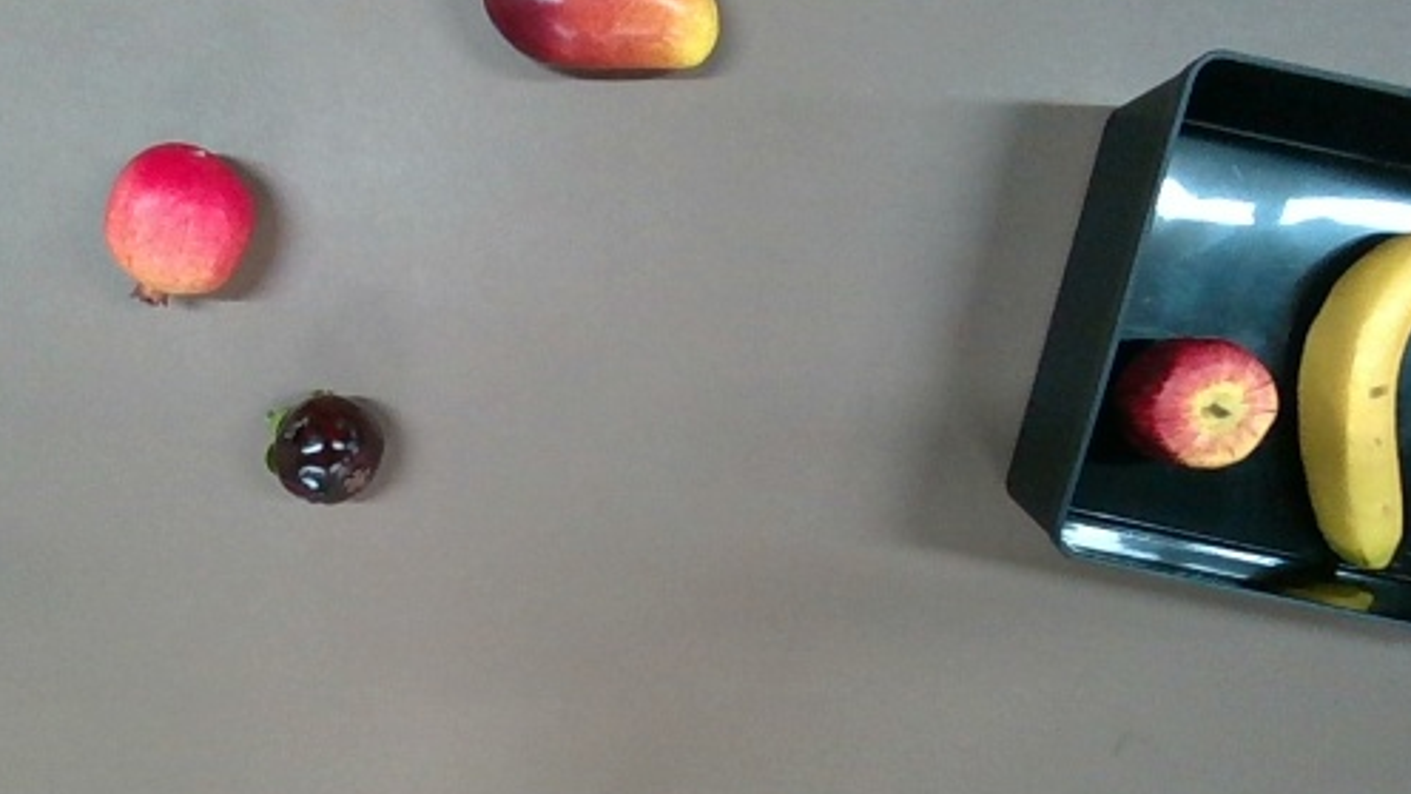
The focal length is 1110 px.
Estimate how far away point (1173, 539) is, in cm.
63.4
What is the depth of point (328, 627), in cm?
66.9
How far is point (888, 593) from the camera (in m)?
0.649
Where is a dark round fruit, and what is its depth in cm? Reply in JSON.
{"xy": [328, 439], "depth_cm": 59.9}
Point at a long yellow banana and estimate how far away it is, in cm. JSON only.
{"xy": [1366, 320], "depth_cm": 57.0}
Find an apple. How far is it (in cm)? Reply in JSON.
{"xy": [1196, 397], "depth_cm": 55.6}
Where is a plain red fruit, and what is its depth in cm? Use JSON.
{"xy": [183, 206], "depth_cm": 55.9}
